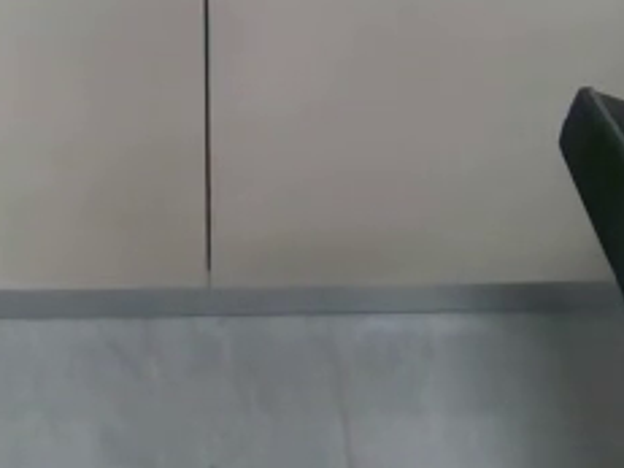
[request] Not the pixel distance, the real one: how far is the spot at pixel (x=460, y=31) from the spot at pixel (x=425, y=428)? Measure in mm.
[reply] about 377 millimeters
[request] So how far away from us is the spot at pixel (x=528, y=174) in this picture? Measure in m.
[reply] about 0.709 meters
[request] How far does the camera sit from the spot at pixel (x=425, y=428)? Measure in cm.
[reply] about 81.2 centimeters
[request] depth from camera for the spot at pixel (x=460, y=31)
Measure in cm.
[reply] about 59.3 centimeters
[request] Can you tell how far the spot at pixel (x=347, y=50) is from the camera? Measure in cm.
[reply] about 59.2 centimeters
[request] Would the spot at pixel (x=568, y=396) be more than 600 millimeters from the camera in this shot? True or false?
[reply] true
